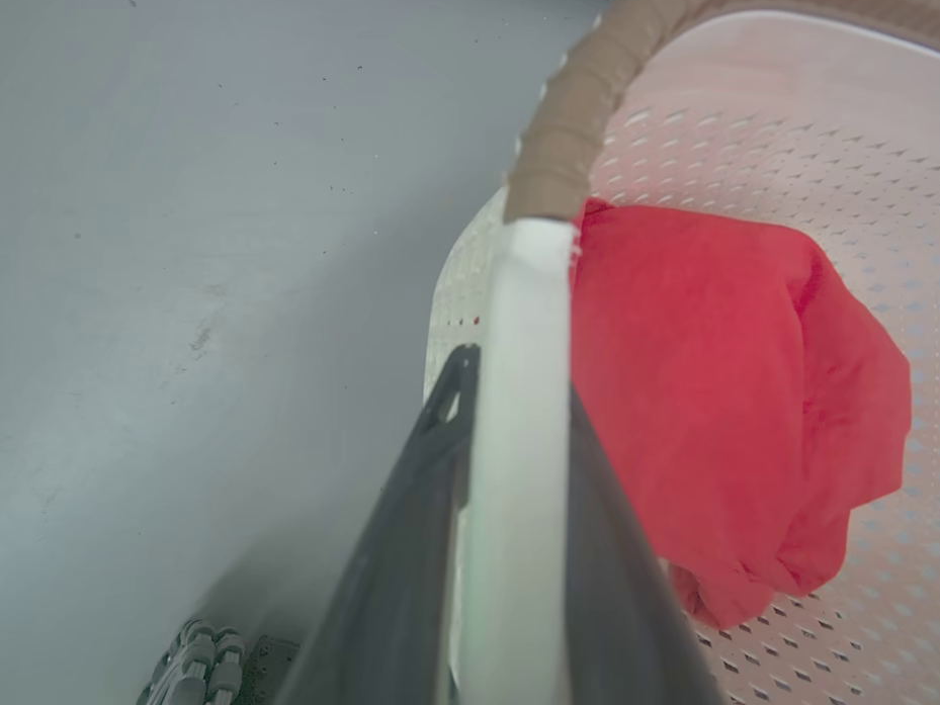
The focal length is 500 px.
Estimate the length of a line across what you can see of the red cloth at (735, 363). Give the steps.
Real size ≈ 18.9 cm
Edge pixels: (662, 208), (835, 572)
Size in pixels = √((835 − 662)² + (572 − 208)²) = 403 px
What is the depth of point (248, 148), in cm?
24.7
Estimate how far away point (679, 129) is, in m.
0.186
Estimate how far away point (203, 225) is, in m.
0.243
